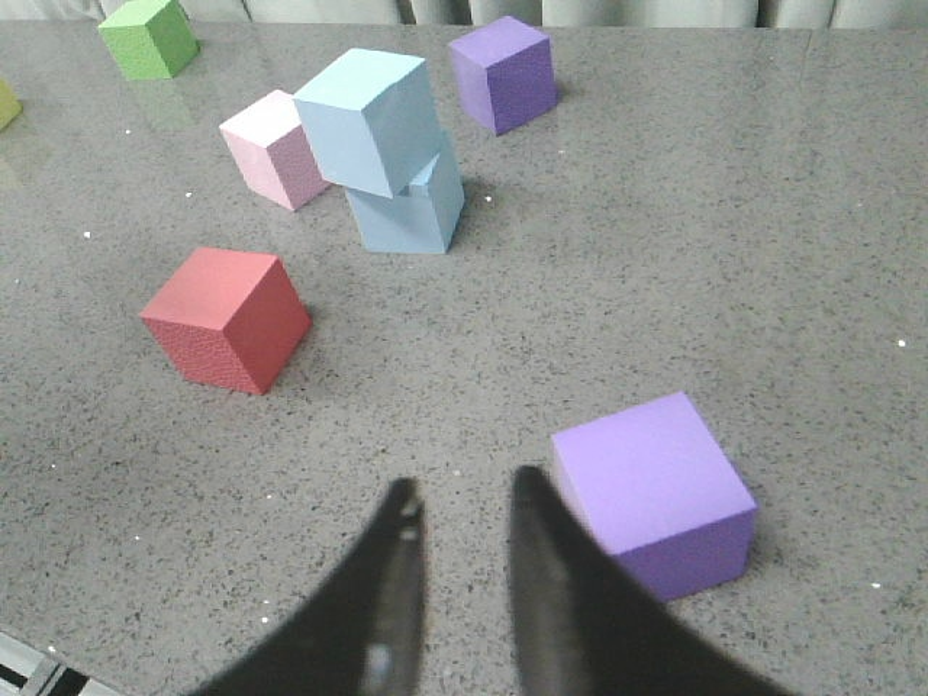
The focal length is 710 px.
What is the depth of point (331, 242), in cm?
52.7
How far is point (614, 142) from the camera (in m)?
0.548
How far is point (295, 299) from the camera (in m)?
0.451
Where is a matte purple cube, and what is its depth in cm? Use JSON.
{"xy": [645, 477], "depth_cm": 28.5}
